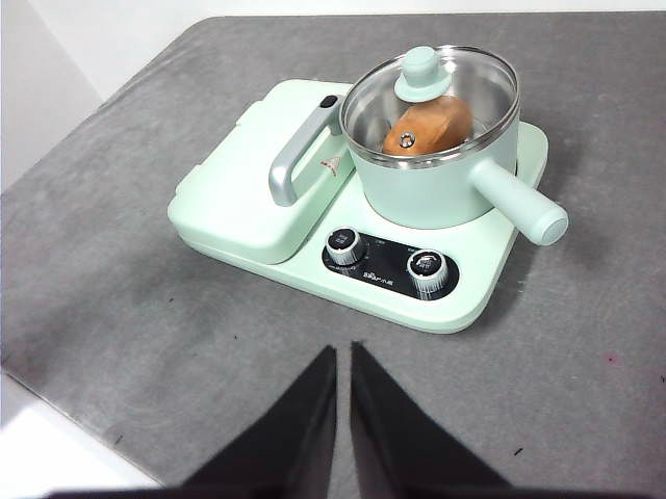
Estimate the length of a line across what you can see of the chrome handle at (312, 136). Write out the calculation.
True span ≈ 12.9 cm
Opposite edges: (272, 198), (340, 95)
Apparent span = √((340 − 272)² + (198 − 95)²) = 123 px
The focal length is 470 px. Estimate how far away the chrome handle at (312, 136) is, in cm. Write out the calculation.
Depth = focal length × true span ÷ apparent span = 470 × 12.9 ÷ 123 = 49.3 cm
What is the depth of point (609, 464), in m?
0.336
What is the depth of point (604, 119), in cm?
53.9
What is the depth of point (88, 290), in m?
0.599
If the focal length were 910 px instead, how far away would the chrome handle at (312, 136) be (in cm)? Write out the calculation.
Depth = focal length × true span ÷ apparent span = 910 × 12.9 ÷ 123 = 95.4 cm
